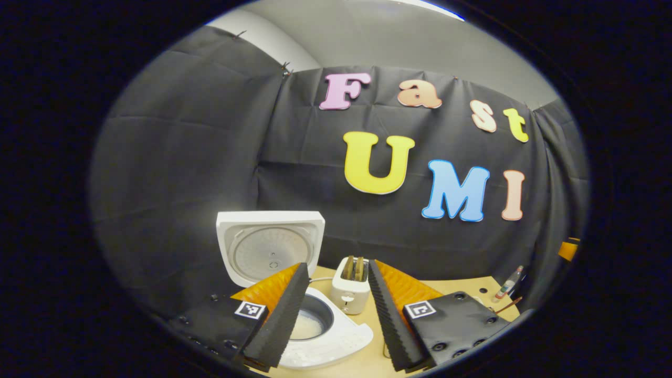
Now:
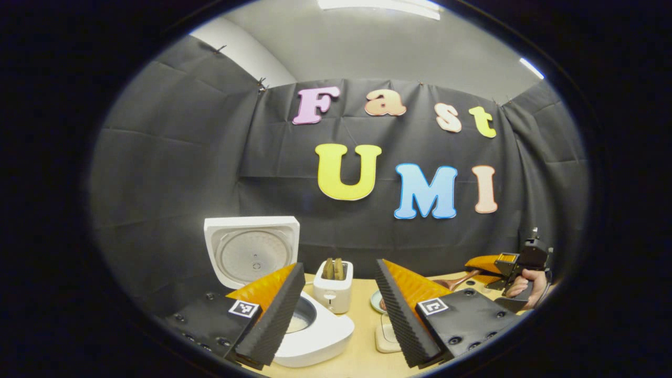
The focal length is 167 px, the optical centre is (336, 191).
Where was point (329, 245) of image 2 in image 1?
[351, 239]
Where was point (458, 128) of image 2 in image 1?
[492, 128]
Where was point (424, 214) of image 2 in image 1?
[452, 215]
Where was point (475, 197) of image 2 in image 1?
[503, 203]
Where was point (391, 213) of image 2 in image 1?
[419, 211]
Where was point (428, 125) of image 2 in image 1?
[463, 121]
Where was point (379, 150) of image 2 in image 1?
[412, 143]
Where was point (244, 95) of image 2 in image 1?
[267, 79]
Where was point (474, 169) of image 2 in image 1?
[506, 173]
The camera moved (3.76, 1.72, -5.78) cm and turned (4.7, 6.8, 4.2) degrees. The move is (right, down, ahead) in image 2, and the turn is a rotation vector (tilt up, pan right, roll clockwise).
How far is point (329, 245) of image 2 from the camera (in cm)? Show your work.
In image 1: (351, 239)
Lens distortion: too large to triangulate
Depth ≈ 88.2 cm
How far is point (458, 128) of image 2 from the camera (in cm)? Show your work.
In image 1: (492, 128)
Lens distortion: too large to triangulate
Depth ≈ 77.4 cm
